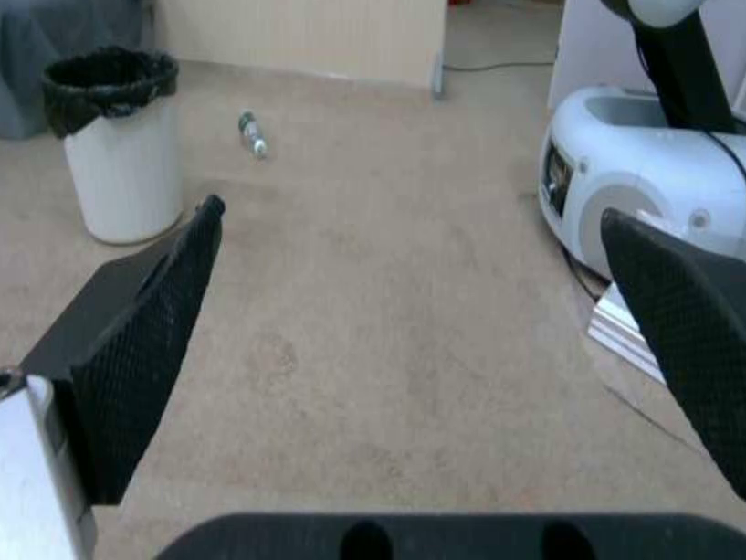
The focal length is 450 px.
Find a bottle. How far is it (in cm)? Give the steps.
Position in the image: (250, 132)
Edge pixels: (242, 112), (262, 158)
Apparent span = √((262 - 242)² + (158 - 112)²) = 50 px
Real span ≈ 14.8 cm
Depth = focal length · real span / apparent span = 450 · 14.8 / 50 = 133.2 cm
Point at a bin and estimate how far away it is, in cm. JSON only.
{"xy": [110, 109], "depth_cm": 81.2}
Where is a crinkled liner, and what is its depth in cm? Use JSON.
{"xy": [86, 95], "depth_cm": 79.4}
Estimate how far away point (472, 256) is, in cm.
100.1
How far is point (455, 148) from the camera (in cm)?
144.6
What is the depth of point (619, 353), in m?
0.79
